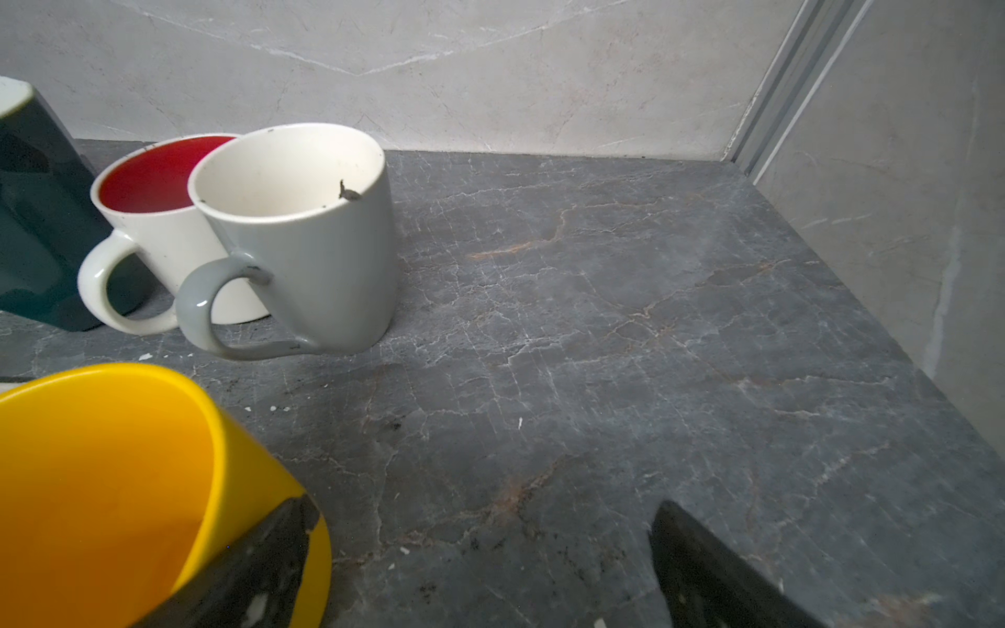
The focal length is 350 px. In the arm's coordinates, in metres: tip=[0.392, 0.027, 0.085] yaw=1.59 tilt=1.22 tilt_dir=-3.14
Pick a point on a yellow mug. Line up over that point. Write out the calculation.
Yellow mug: at (137, 480)
Going straight down, the gripper lands at: (470, 571)
Offset right in the picture: about -0.109 m
Offset up in the picture: about 0.015 m
Picture right, in the arm's axes = (cos(yaw), sin(yaw)) = (cos(1.59), sin(1.59)) = (-0.019, 1.000)
Picture up, in the arm's axes = (-sin(yaw), cos(yaw)) = (-1.000, -0.019)
Move = offset right * picture right + offset up * picture up = -0.109 * (-0.019, 1.000) + 0.015 * (-1.000, -0.019) = (-0.013, -0.109) m
New position = tip + move = (0.392, 0.027) + (-0.013, -0.109) = (0.379, -0.082) m
Distance to move = sqrt((-0.013)^2 + (-0.109)^2) = 0.110 m
Lined up already (within 0.02 m)? 0.110 >= 0.02, so no
